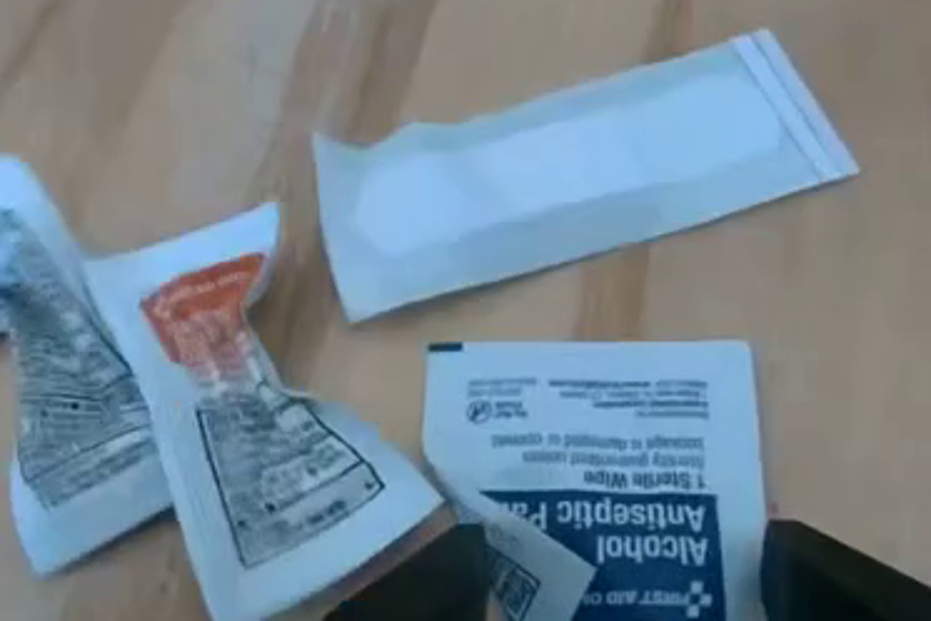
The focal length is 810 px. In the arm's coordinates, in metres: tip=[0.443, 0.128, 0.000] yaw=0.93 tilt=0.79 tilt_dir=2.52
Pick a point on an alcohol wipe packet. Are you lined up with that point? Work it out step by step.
Alcohol wipe packet: at (600, 502)
Where the gripper would land, going straight down: (622, 555)
Error right in the image: about -0.002 m
Error up in the image: about 0.008 m
Image right, in the arm's axes = (cos(yaw), sin(yaw)) = (cos(0.93), sin(0.93)) = (0.598, 0.802)
Image up, in the arm's axes = (-sin(yaw), cos(yaw)) = (-0.802, 0.598)
Move = error right * image right + error up * image up = -0.002 * (0.598, 0.802) + 0.008 * (-0.802, 0.598) = (-0.008, 0.003) m
New position = tip + move = (0.443, 0.128) + (-0.008, 0.003) = (0.435, 0.131) m
Distance to move = sqrt((-0.008)^2 + 0.003^2) = 0.009 m
Lined up (within 0.02 m)? 0.009 < 0.02, so yes
